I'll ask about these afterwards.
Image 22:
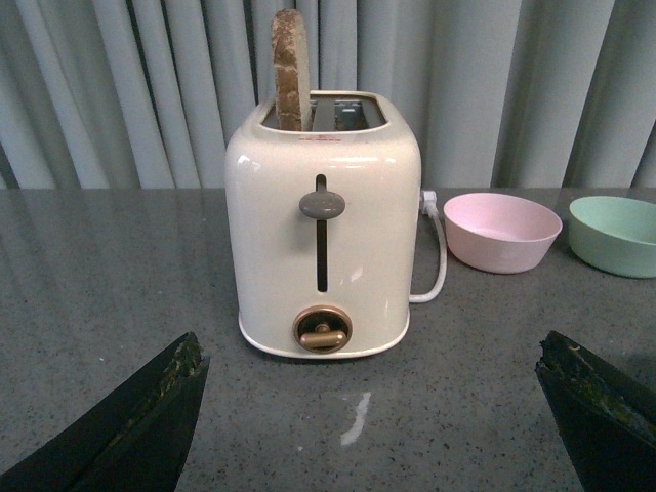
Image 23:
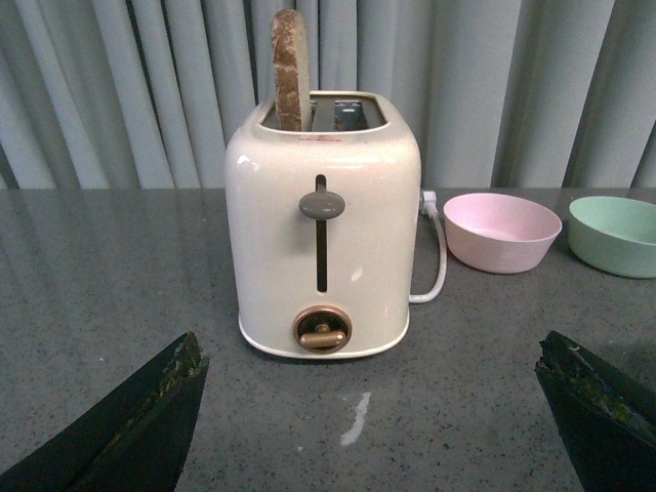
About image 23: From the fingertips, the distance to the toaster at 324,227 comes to 136 millimeters.
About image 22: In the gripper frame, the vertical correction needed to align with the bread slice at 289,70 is 37 millimeters up.
